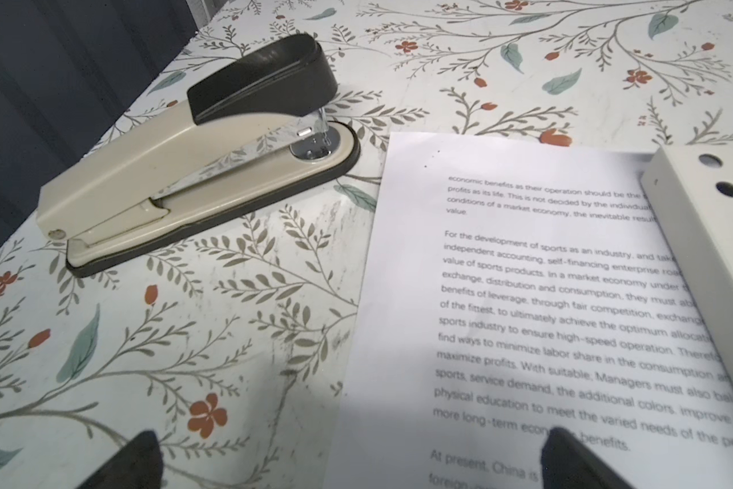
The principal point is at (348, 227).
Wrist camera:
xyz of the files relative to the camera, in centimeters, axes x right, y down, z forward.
(7.5, 2.7, 15.1)

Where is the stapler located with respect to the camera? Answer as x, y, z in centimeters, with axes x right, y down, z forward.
(-7.1, -3.2, 17.5)

